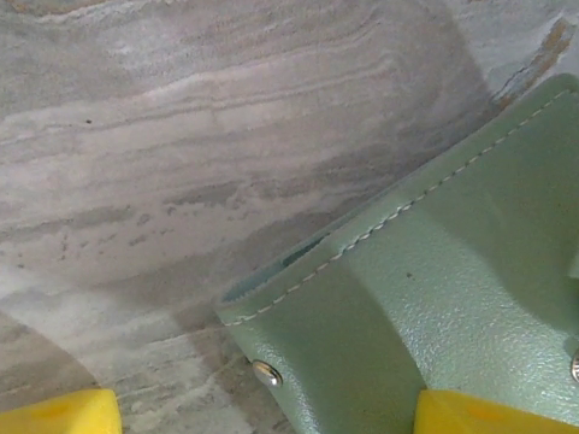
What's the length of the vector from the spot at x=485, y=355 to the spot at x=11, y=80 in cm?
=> 9.9 centimetres.
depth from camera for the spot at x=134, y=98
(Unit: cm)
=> 8.5 centimetres.
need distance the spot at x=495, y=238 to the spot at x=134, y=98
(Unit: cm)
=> 7.0 centimetres.
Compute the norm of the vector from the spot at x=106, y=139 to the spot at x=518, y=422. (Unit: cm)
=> 8.4 centimetres.
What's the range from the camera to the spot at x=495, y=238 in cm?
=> 8.8 centimetres.
